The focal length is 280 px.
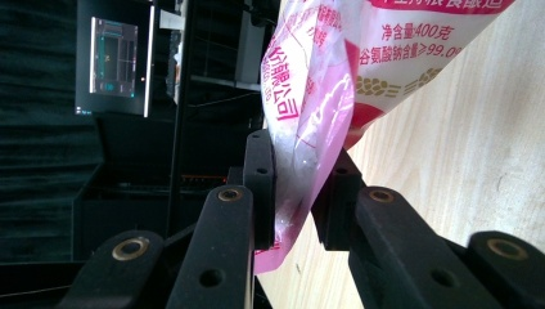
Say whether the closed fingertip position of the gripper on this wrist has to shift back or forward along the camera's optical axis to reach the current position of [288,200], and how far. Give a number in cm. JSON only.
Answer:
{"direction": "back", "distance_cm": 2.2}

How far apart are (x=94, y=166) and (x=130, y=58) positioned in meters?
0.866

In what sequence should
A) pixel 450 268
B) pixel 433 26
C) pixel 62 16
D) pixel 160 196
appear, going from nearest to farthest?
pixel 450 268, pixel 433 26, pixel 160 196, pixel 62 16

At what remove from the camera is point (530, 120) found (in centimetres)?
15.8

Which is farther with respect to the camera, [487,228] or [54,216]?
[54,216]

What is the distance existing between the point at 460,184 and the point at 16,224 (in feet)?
8.291

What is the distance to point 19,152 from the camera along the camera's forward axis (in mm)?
1778

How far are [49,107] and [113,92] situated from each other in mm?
624

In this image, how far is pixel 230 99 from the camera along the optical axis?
6.075 ft

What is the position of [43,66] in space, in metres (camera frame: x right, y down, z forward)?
(-1.425, -0.548, 1.721)

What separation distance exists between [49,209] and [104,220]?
879 mm

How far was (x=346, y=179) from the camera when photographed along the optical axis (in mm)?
82

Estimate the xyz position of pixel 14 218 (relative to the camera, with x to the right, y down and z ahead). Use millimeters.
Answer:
(-1715, 424, 1846)

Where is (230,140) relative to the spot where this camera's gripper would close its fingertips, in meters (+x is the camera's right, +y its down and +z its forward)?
(-0.271, -0.087, 1.652)

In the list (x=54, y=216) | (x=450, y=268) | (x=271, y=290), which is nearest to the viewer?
(x=450, y=268)

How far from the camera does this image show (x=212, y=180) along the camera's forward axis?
197.8cm

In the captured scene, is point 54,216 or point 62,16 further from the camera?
point 54,216

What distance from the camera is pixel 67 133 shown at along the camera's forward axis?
1.829 meters

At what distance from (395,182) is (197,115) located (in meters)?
1.704

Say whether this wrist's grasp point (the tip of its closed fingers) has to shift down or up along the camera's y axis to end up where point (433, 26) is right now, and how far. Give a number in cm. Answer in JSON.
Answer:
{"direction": "up", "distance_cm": 4.2}

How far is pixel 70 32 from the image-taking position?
172.4cm

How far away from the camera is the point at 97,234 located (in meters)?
1.360

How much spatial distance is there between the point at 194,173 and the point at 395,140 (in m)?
1.793

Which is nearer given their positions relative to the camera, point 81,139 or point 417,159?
point 417,159

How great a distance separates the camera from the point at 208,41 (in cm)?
187.2

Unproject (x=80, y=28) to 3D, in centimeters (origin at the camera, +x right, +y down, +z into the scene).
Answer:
(-98.0, -64.1, 141.3)

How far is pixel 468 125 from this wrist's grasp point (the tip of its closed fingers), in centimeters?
14.7
